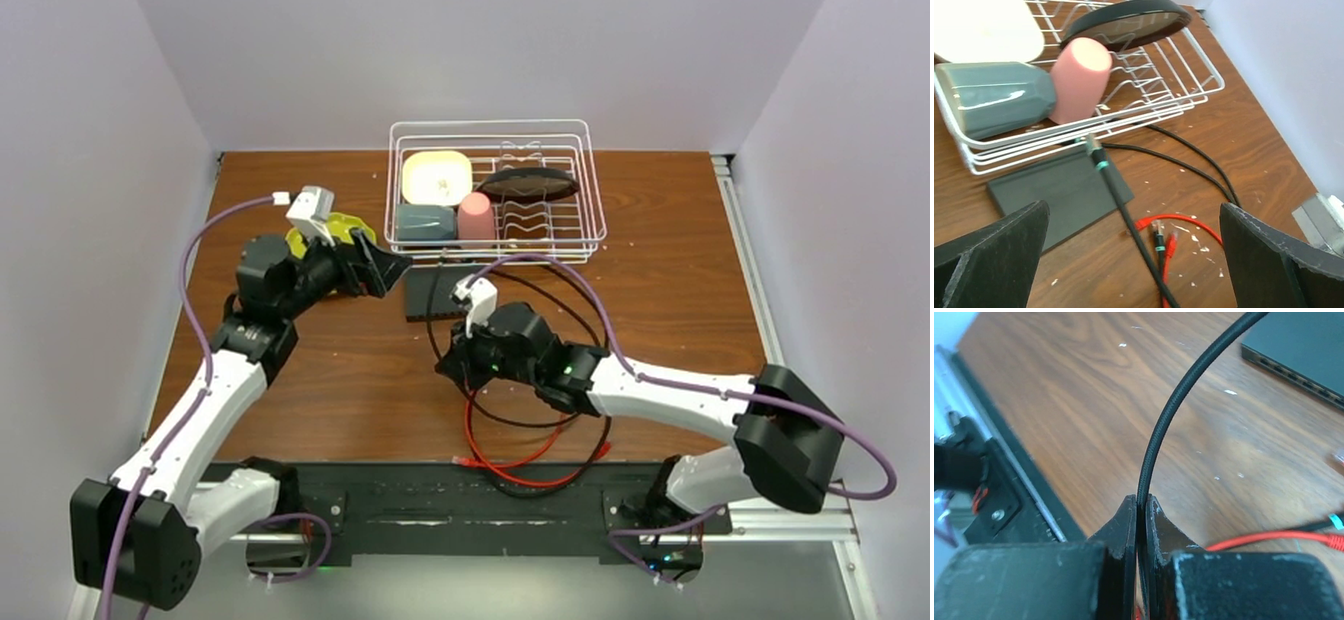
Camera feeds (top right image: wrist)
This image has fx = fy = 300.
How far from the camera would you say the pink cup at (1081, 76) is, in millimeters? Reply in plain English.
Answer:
The estimated depth of the pink cup at (1081, 76) from the camera is 351 mm.
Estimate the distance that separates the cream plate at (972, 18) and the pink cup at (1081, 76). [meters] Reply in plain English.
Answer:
The cream plate at (972, 18) and the pink cup at (1081, 76) are 0.194 m apart.
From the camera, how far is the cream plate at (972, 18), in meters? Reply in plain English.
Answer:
Seen from the camera, the cream plate at (972, 18) lies at a depth of 0.411 m.
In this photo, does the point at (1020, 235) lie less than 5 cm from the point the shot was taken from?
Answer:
no
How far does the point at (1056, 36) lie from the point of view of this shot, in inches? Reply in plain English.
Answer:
The point at (1056, 36) has a depth from the camera of 19.8 in.
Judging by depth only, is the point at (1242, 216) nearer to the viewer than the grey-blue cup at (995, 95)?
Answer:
yes
